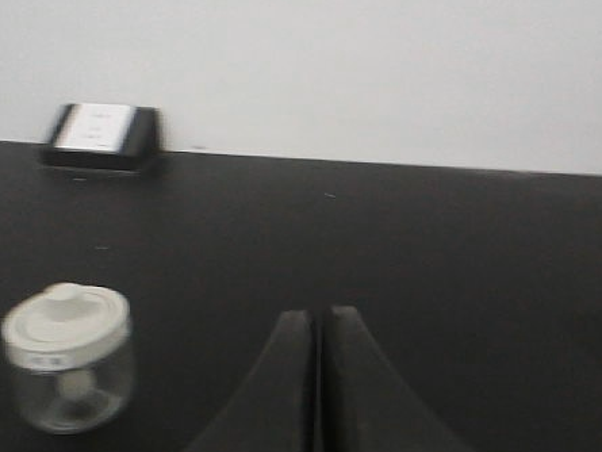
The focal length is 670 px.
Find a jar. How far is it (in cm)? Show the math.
Position in the image: (69, 356)
Edges: (56, 285), (89, 430)
Size in the image = √((89 − 56)² + (430 − 285)²) = 149 px
Real size ≈ 10.5 cm
Depth = focal length × real size ÷ size in the image = 670 × 10.5 ÷ 149 = 47.2 cm
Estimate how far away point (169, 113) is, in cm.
99.3
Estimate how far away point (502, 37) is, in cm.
86.5
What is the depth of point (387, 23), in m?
0.881
